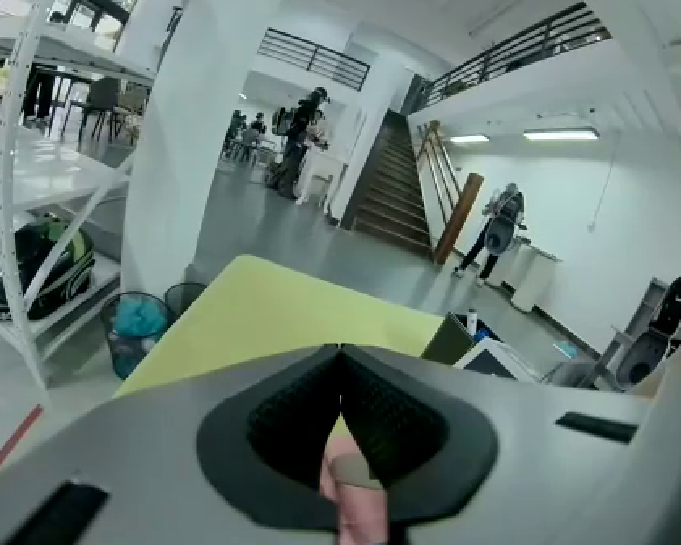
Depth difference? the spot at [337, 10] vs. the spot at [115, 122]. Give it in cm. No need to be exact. 137
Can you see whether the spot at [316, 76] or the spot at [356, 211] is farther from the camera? spot at [316, 76]
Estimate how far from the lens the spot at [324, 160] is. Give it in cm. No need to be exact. 292
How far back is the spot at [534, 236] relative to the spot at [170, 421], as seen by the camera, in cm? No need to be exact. 279
